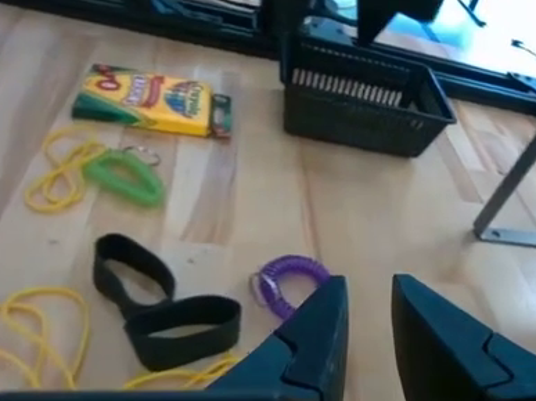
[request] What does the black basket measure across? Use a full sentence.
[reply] The true width of the black basket is 15.1 cm.
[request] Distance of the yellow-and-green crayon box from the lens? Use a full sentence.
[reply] The z-distance from the camera to the yellow-and-green crayon box is 35.2 cm.
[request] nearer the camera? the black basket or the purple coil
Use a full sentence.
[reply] When the black basket and the purple coil are compared by distance to the camera, the closer is the purple coil.
